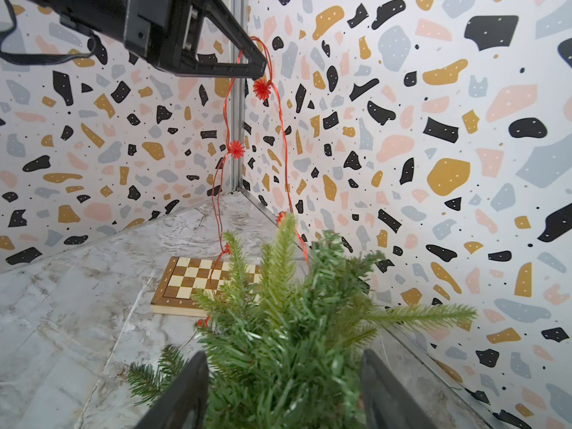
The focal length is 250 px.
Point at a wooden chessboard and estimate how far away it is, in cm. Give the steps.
Pixel: (190, 274)
Edges: (188, 315), (193, 258)
Apparent size = √((193 − 188)² + (315 − 258)²) = 57 px
Actual size ≈ 12.4 cm
Depth = focal length × actual size / apparent size = 250 × 12.4 / 57 = 54.4 cm
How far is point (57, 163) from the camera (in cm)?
55.0
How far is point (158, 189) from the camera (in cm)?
73.7
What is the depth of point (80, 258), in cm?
58.1
